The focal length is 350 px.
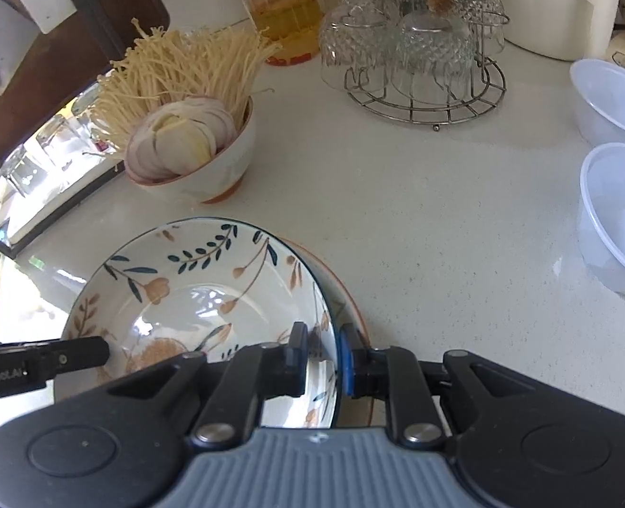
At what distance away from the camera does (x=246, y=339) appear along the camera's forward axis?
181 mm

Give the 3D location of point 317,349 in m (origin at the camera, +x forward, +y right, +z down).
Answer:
(0.141, 0.002, 0.039)

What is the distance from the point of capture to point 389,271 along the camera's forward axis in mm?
228

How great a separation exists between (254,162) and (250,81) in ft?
0.26

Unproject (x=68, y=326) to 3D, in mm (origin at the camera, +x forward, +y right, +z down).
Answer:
(171, -146, 44)

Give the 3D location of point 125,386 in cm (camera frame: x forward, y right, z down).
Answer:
(6.9, -4.3, 3.1)

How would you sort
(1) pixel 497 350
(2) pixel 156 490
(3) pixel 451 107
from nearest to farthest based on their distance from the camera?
(2) pixel 156 490 < (1) pixel 497 350 < (3) pixel 451 107

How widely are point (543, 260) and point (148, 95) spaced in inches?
12.58

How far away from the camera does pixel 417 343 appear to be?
7.87 inches

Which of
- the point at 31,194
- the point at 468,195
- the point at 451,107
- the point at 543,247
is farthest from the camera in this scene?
the point at 31,194

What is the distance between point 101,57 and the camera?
309 millimetres

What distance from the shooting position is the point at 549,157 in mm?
240

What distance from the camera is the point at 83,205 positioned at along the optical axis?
349 millimetres

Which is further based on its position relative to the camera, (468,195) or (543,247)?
(468,195)

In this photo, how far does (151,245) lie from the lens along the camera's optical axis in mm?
193

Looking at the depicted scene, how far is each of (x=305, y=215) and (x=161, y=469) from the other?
23.2cm

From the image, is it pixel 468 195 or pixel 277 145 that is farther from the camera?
pixel 277 145

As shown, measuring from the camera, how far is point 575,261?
7.67 inches

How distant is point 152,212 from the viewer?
1.023ft

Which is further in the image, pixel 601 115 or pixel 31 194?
pixel 31 194

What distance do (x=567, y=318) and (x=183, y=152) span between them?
27.7 cm

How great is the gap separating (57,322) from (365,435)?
341 mm

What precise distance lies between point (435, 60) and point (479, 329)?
194 millimetres
